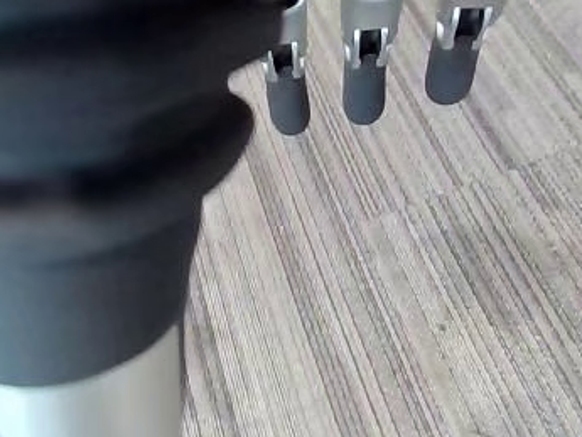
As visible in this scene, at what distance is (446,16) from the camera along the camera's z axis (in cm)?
14.2

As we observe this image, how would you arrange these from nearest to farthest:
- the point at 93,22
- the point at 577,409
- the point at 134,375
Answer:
the point at 93,22 < the point at 134,375 < the point at 577,409

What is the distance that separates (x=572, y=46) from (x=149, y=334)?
62.1 cm

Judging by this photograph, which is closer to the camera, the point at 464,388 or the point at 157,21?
the point at 157,21

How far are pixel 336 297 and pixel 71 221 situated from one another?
0.476 m

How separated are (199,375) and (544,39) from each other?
1.656 ft

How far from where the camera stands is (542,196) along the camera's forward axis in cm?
53.2

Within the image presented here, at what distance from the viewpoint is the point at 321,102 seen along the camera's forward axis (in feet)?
1.966

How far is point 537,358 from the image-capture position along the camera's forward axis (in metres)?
0.485

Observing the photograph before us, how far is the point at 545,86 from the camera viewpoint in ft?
1.861

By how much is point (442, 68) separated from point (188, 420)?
1.452 ft

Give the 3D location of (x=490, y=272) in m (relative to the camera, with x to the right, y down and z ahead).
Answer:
(0.186, 0.050, 0.516)

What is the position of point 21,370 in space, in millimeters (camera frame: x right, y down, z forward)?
(-42, 24, 83)

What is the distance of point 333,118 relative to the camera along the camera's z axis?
590mm

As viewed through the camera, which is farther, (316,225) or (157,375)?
(316,225)

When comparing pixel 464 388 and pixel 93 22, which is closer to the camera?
pixel 93 22

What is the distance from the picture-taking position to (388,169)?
1.855 feet

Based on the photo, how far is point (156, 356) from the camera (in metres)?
0.096

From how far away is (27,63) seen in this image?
0.180 ft

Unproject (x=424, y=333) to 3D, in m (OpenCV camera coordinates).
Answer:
(0.122, 0.105, 0.507)

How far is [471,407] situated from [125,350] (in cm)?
45.4

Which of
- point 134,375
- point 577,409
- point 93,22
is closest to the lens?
point 93,22

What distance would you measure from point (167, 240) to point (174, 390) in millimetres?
44
